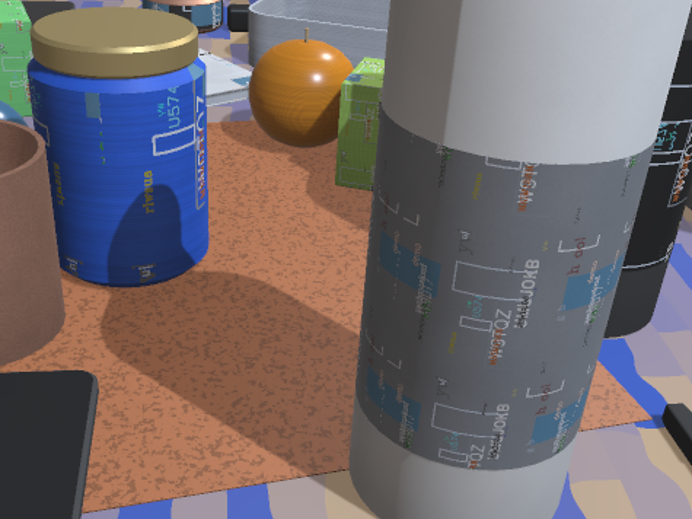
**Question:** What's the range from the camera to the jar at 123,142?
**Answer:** 42.4 cm

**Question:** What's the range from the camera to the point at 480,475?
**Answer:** 30.5 cm

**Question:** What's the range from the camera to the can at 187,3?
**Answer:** 90.0 cm

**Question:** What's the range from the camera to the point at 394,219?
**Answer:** 28.1 cm

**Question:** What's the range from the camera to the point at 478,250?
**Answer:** 26.4 cm

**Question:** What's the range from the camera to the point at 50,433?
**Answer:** 35.1 cm

